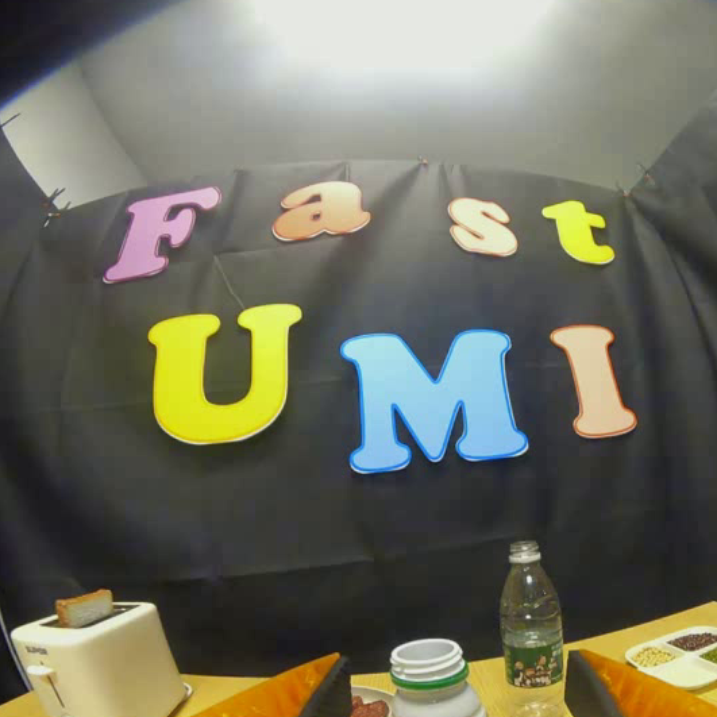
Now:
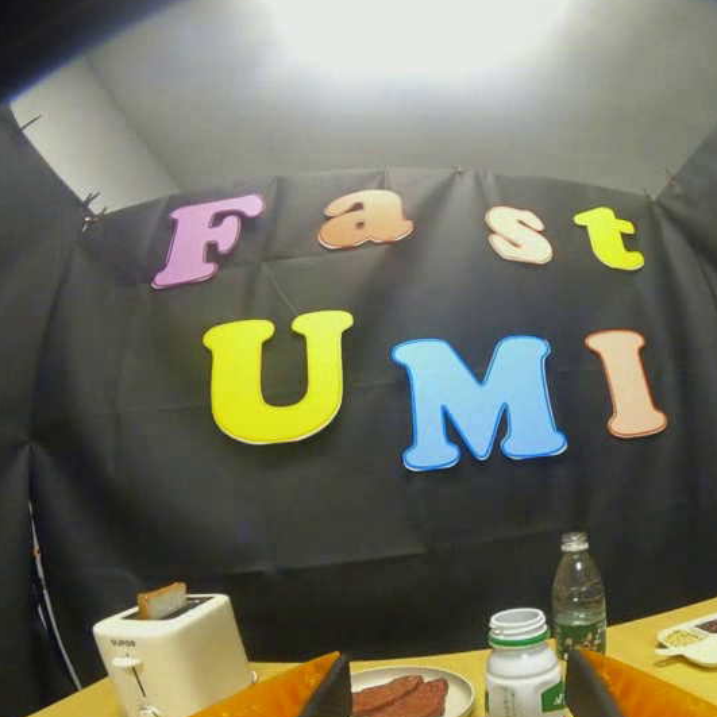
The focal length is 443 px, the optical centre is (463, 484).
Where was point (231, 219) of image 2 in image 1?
[186, 212]
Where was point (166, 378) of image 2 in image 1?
[111, 375]
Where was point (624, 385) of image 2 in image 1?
[591, 383]
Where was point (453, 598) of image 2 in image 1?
[404, 610]
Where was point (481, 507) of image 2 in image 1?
[434, 512]
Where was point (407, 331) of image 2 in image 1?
[358, 326]
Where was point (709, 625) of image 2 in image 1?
[683, 642]
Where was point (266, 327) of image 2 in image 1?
[212, 322]
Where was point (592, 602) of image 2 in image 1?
[546, 621]
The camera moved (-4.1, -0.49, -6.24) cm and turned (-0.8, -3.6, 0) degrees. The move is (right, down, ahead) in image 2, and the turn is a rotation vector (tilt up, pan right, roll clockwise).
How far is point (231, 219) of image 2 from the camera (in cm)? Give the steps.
Same point in image 1: (186, 212)
Lens distortion: too large to triangulate
Depth ~ 84.2 cm
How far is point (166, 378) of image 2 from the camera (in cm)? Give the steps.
Same point in image 1: (111, 375)
Lens distortion: too large to triangulate
Depth ~ 77.2 cm
